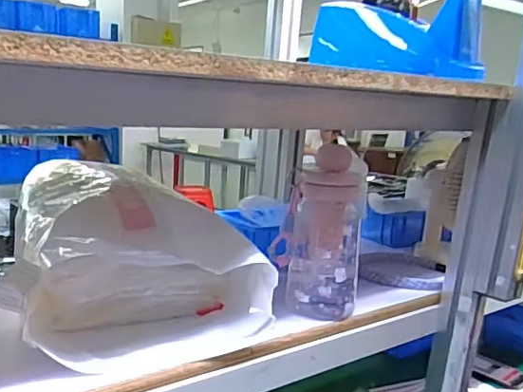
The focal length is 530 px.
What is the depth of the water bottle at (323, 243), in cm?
60.5
